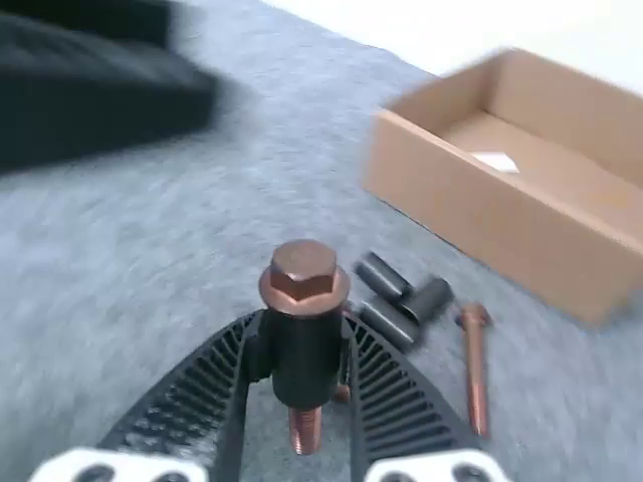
Determine the additional camera distance of the cardboard box at (483, 232) over the surface at (231, 340). I need it in inches. Round it.

7 in

How much farther from the camera is the sleeves at (402, 296) than the sleeved bolt at (300, 356) (inches)? Round it.

6 in

Can you tell me which is farther away, the surface at (64, 462) or the surface at (258, 104)?

The surface at (258, 104)

